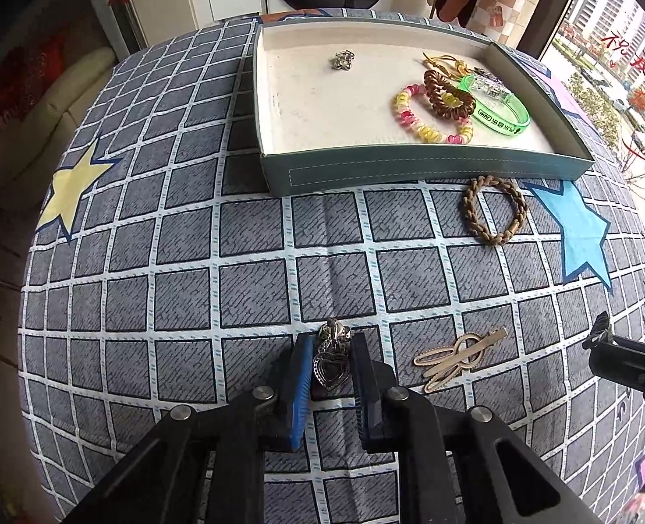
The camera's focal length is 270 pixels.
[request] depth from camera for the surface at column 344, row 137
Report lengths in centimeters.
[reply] 16.9 cm
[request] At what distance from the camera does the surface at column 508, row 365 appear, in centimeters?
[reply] 12.1 cm
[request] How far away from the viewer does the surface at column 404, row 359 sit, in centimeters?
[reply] 12.4 cm
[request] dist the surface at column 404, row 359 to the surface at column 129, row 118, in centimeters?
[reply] 31.6 cm
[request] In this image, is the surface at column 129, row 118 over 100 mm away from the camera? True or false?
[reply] true
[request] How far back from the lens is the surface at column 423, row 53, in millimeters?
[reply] 205 mm
